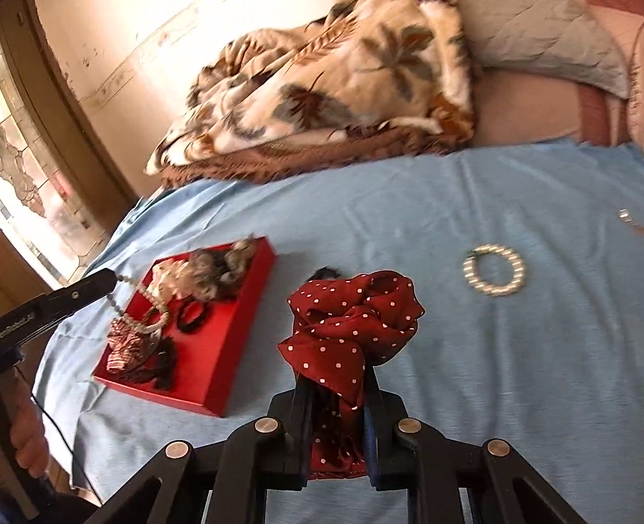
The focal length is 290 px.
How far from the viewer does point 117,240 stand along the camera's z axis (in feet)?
2.20

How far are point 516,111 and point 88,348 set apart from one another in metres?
0.92

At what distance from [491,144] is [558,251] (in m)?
0.32

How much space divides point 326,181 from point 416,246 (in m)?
0.26

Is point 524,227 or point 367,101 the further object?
point 367,101

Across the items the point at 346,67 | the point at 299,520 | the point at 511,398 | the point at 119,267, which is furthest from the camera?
the point at 119,267

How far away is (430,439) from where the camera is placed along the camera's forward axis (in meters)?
0.07

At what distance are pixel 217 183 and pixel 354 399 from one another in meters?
0.66

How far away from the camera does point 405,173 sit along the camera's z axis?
45.9 cm

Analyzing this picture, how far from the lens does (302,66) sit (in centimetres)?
46.4

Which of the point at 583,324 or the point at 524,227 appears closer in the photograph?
the point at 583,324

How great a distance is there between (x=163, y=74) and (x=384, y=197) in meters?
0.98

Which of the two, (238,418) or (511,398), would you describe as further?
(238,418)

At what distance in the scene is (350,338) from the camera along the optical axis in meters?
0.10

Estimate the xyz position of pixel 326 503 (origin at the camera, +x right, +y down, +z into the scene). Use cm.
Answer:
(0.1, 17.7, 16.3)

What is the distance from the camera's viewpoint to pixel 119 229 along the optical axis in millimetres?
743

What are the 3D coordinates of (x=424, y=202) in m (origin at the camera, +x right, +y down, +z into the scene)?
(0.141, -0.086, 0.388)

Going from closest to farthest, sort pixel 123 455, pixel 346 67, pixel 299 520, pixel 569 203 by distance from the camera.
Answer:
pixel 299 520
pixel 123 455
pixel 569 203
pixel 346 67

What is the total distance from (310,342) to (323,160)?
51.1 centimetres

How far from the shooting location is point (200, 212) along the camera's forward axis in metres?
0.60

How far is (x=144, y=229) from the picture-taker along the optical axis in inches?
26.58

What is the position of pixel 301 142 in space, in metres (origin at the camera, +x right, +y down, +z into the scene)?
(-0.041, -0.237, 0.545)

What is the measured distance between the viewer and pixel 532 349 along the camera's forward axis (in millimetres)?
197
